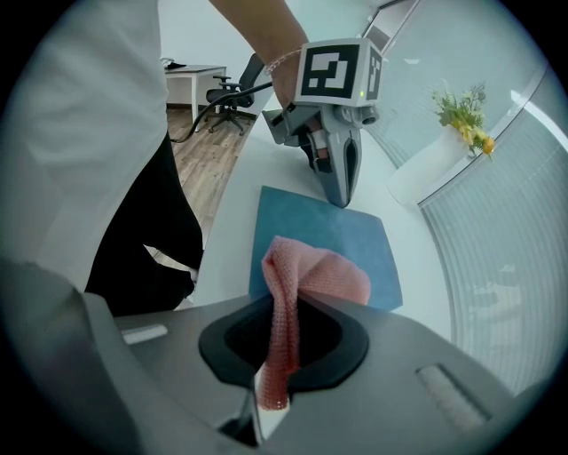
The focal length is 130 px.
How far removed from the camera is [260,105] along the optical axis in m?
1.720

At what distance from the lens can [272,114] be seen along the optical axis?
0.177m

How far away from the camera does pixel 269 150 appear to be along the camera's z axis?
0.223 metres

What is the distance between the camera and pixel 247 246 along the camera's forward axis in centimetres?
13.1

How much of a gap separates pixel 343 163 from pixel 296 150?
132mm

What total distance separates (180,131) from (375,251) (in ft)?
7.941

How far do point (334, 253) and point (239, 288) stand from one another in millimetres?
99

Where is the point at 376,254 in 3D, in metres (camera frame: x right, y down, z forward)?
(0.136, 0.045, 0.171)

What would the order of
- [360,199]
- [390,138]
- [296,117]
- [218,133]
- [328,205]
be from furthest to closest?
1. [218,133]
2. [390,138]
3. [360,199]
4. [328,205]
5. [296,117]

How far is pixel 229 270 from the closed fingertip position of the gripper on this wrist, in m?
0.046

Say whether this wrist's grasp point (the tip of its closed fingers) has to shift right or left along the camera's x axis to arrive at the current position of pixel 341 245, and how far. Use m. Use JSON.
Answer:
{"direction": "right", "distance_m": 0.078}

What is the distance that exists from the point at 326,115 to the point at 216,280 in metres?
0.186

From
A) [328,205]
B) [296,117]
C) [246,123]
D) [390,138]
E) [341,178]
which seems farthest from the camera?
[246,123]

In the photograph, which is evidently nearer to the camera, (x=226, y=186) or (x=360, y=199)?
(x=226, y=186)

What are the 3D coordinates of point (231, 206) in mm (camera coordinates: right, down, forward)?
(-61, -20, 147)

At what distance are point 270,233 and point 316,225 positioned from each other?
6.0 cm

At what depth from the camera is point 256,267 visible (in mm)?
116

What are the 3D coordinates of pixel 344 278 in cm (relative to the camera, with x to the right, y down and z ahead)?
(5.9, 5.3, 11.8)

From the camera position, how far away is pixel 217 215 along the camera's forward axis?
137mm

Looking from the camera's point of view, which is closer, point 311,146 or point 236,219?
point 236,219

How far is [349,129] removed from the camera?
0.138 m

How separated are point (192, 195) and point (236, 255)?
1.216 metres

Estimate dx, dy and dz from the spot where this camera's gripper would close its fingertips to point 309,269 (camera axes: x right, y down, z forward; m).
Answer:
(0.029, -0.013, 0.007)

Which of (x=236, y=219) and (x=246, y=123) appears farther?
(x=246, y=123)

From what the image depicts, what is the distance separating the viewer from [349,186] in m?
0.182

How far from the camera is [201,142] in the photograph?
1.363 m

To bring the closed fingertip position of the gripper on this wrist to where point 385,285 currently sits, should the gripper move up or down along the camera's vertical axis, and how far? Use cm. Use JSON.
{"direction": "down", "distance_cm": 3.2}
